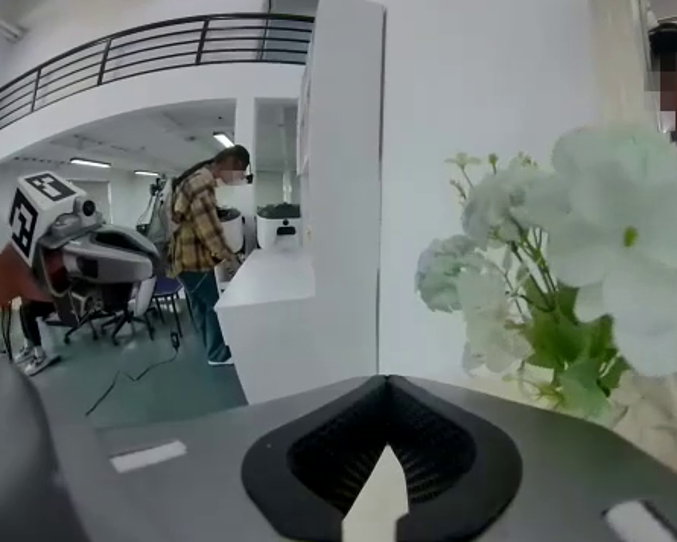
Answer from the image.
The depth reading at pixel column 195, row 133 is 333.0 centimetres.
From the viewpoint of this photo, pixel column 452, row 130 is 37.3 centimetres away.
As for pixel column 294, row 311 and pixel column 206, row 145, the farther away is pixel column 206, row 145.
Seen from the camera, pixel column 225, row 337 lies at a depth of 84.6 centimetres.
